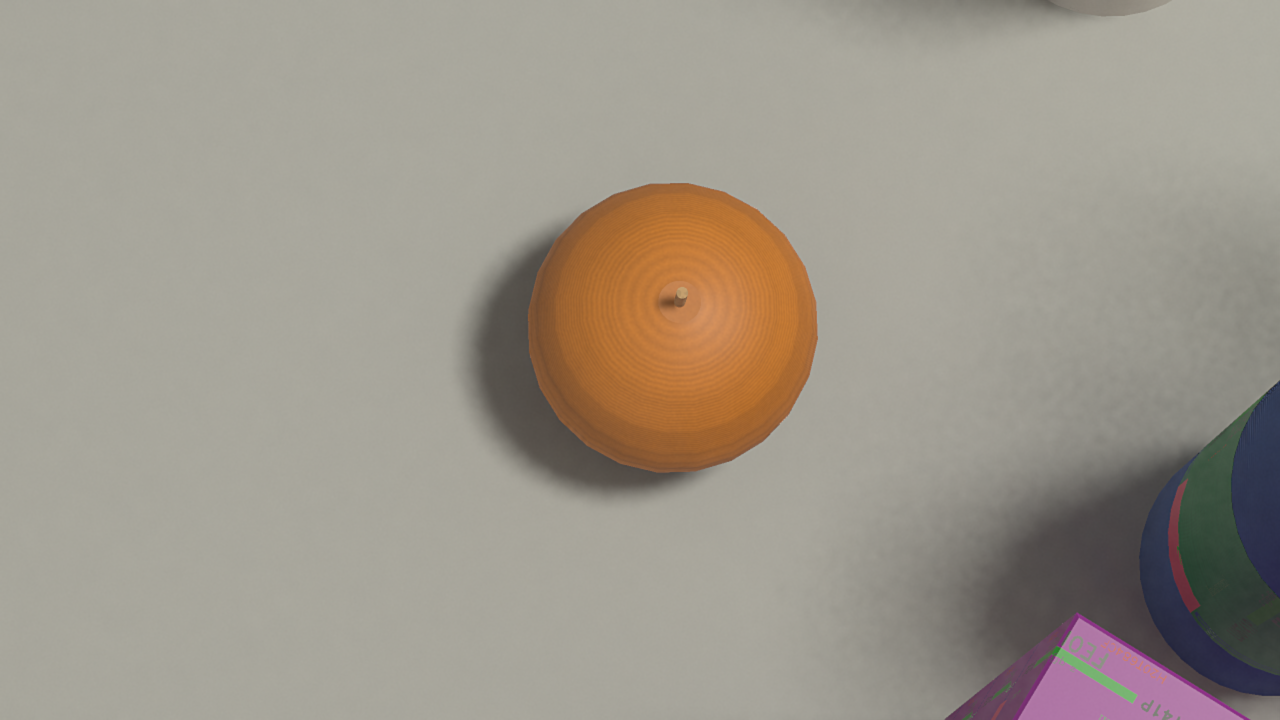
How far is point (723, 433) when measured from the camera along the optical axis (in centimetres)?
91.6

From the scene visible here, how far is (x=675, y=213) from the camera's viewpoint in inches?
36.02

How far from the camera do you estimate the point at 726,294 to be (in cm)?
90.8

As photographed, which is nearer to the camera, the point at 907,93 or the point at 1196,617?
the point at 1196,617

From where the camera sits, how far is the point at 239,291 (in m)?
0.962

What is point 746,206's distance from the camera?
927 mm

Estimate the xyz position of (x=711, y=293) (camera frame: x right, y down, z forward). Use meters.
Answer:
(0.015, -0.014, 0.907)

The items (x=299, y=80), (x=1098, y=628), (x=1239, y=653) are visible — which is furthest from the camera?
(x=299, y=80)

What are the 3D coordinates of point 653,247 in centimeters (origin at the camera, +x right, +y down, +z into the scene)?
(0.3, -2.4, 90.9)

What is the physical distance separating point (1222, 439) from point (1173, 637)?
8.1 centimetres

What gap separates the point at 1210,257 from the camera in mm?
974

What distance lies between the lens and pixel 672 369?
0.905m

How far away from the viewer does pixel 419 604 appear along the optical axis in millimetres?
951

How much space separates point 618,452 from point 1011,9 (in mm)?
149

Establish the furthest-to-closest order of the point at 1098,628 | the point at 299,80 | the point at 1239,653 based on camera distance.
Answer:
the point at 299,80, the point at 1239,653, the point at 1098,628

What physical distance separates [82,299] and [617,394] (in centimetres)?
13.4

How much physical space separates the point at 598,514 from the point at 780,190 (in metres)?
0.087

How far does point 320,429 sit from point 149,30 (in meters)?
0.102

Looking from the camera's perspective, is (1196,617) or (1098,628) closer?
(1098,628)

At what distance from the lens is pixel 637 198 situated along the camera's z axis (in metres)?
0.922

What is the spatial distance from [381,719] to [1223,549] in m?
0.201

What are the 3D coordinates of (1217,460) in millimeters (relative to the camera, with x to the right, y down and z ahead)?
(120, 21, 872)
